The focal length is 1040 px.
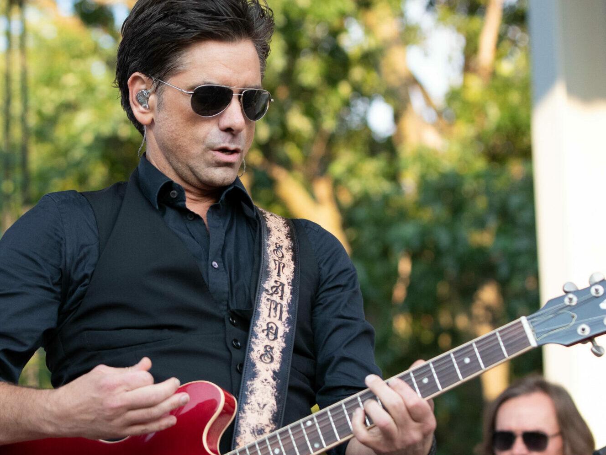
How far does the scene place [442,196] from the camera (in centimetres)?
959

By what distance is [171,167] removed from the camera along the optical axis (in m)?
2.39

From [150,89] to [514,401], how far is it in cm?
213

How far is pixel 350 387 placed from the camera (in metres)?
2.23

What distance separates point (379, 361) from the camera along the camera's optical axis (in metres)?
9.92

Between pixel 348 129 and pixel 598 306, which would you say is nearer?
pixel 598 306

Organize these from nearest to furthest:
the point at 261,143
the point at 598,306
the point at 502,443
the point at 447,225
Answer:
the point at 598,306, the point at 502,443, the point at 447,225, the point at 261,143

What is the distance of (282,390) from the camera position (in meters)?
2.23

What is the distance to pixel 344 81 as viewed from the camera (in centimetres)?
1093

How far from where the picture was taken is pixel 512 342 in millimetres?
2071

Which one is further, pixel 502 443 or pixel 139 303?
pixel 502 443

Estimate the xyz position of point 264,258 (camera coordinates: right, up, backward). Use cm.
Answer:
(-9, -7, -235)

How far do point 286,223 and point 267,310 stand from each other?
11.9 inches

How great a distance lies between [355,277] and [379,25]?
29.3 feet

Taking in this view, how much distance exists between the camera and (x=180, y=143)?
2324mm

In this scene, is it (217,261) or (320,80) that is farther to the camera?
(320,80)

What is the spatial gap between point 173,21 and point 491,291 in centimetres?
806

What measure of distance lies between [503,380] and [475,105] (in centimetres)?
285

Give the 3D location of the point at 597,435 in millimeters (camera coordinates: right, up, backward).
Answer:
(1086, -766, -3924)

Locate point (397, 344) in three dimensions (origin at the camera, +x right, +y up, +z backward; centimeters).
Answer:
(91, -113, -1012)

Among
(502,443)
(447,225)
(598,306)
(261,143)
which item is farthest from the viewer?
(261,143)

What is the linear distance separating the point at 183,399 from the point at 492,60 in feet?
34.9

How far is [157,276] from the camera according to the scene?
7.14 ft
